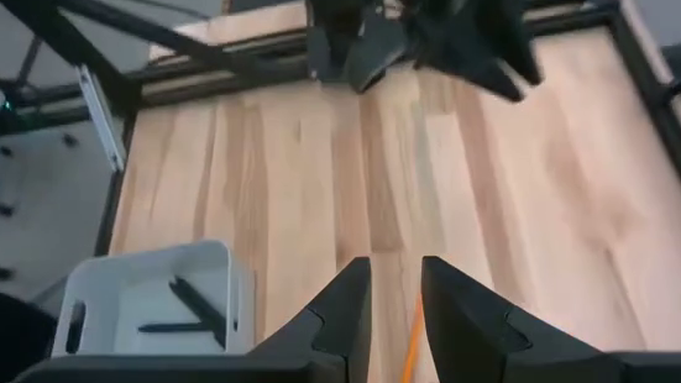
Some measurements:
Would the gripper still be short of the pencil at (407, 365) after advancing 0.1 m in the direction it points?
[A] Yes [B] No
[A] Yes
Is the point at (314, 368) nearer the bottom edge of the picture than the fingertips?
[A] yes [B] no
[A] yes
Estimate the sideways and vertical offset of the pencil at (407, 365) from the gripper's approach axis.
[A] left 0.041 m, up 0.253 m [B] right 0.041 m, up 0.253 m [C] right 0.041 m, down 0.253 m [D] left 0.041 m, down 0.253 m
[C] right 0.041 m, down 0.253 m
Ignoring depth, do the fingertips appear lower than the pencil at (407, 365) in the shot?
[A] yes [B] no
[B] no
